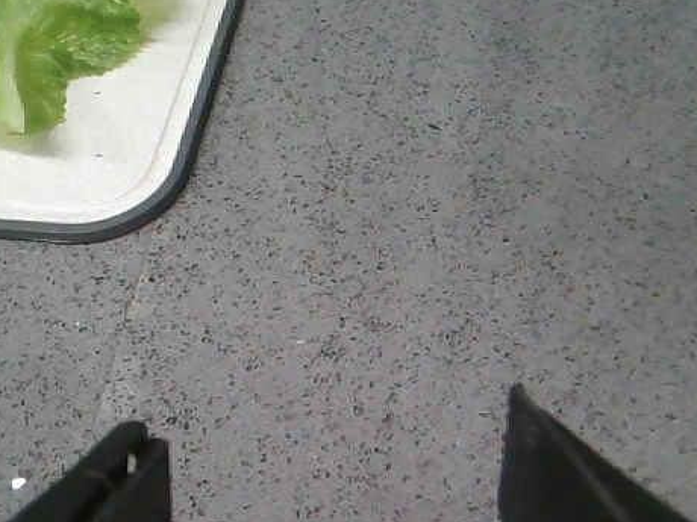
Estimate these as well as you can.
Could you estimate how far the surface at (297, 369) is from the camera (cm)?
About 28.7 centimetres
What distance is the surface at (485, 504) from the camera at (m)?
About 0.256 metres
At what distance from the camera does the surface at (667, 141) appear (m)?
About 0.357 metres
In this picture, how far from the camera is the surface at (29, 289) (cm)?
About 31.2 centimetres
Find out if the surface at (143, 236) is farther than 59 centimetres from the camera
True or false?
False
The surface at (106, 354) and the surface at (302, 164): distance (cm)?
About 12.7 centimetres
